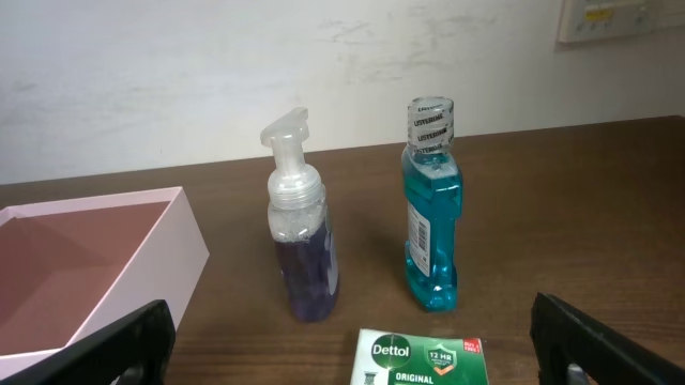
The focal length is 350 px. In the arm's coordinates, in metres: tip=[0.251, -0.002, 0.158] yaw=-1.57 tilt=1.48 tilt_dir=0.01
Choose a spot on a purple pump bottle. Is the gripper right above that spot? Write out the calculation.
Purple pump bottle: at (300, 241)
Going straight down, the gripper lands: below the image
Error right in the image ≈ -0.038 m
Error up in the image ≈ 0.140 m
Image right, in the arm's axes = (cos(yaw), sin(yaw)) = (cos(-1.57), sin(-1.57)) = (0.001, -1.000)
Image up, in the arm's axes = (-sin(yaw), cos(yaw)) = (1.000, 0.001)
Move = error right × image right + error up × image up = -0.038 × (0.001, -1.000) + 0.140 × (1.000, 0.001) = (0.140, 0.038) m
Goal = tip + move = (0.251, -0.002) + (0.140, 0.038) = (0.391, 0.036) m
Distance to move = √(0.140² + 0.038²) = 0.145 m
Lined up (within 0.02 m)? 0.145 ≥ 0.02, so no
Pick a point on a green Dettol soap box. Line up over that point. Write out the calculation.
Green Dettol soap box: at (421, 358)
Going straight down, the gripper lands: below the image
Error right in the image ≈ 0.040 m
Error up in the image ≈ 0.080 m
Image right, in the arm's axes = (cos(yaw), sin(yaw)) = (cos(-1.57), sin(-1.57)) = (0.001, -1.000)
Image up, in the arm's axes = (-sin(yaw), cos(yaw)) = (1.000, 0.001)
Move = error right × image right + error up × image up = 0.040 × (0.001, -1.000) + 0.080 × (1.000, 0.001) = (0.080, -0.040) m
Goal = tip + move = (0.251, -0.002) + (0.080, -0.040) = (0.331, -0.042) m
Distance to move = √(0.080² + (-0.040)²) = 0.089 m
Lined up already (within 0.02 m)? 0.089 ≥ 0.02, so no
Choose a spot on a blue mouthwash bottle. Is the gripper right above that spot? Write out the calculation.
Blue mouthwash bottle: at (430, 214)
Going straight down, the gripper lands: below the image
Error right in the image ≈ 0.057 m
Error up in the image ≈ 0.139 m
Image right, in the arm's axes = (cos(yaw), sin(yaw)) = (cos(-1.57), sin(-1.57)) = (0.001, -1.000)
Image up, in the arm's axes = (-sin(yaw), cos(yaw)) = (1.000, 0.001)
Move = error right × image right + error up × image up = 0.057 × (0.001, -1.000) + 0.139 × (1.000, 0.001) = (0.139, -0.057) m
Goal = tip + move = (0.251, -0.002) + (0.139, -0.057) = (0.390, -0.059) m
Distance to move = √(0.139² + (-0.057)²) = 0.150 m
Lined up (within 0.02 m)? 0.150 ≥ 0.02, so no
